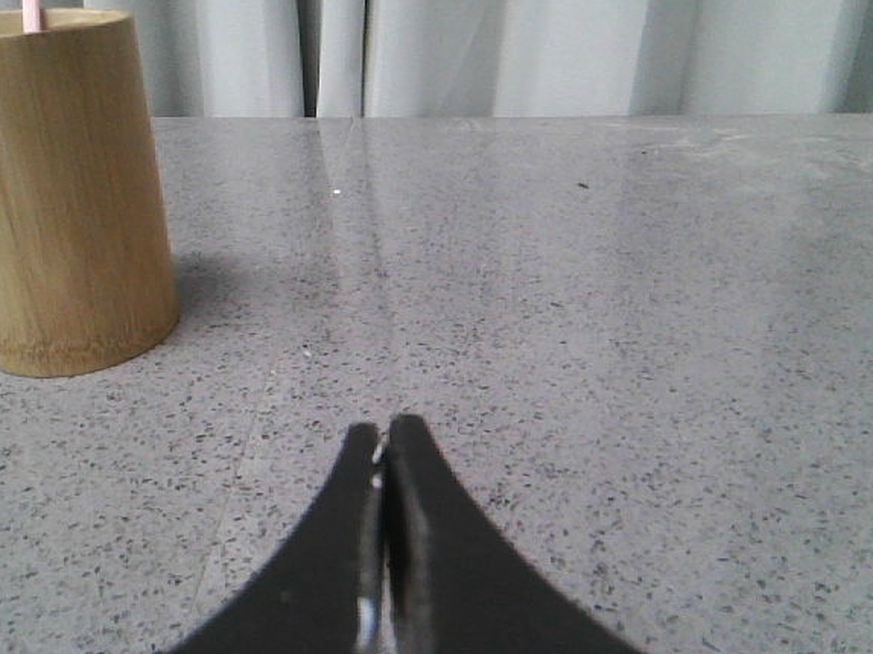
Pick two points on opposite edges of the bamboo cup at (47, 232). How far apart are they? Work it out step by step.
Real span ≈ 14.8 cm
Endpoints: (11, 12), (71, 375)
Span in pixels = √((71 - 11)² + (375 - 12)²) = 368 px
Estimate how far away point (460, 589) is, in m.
0.070
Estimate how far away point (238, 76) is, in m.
0.668
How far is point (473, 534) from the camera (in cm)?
8.0
